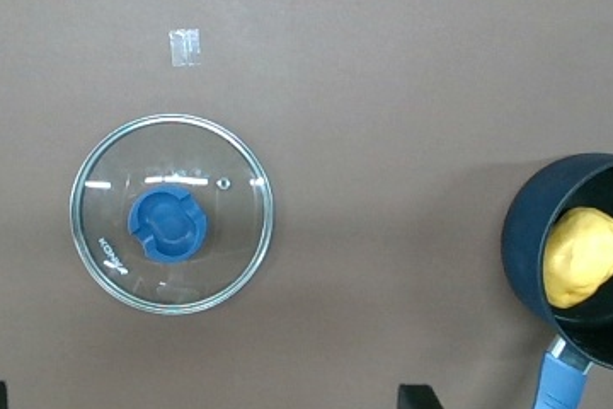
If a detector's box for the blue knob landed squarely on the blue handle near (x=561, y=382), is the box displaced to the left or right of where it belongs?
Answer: right
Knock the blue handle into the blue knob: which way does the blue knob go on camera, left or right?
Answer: left
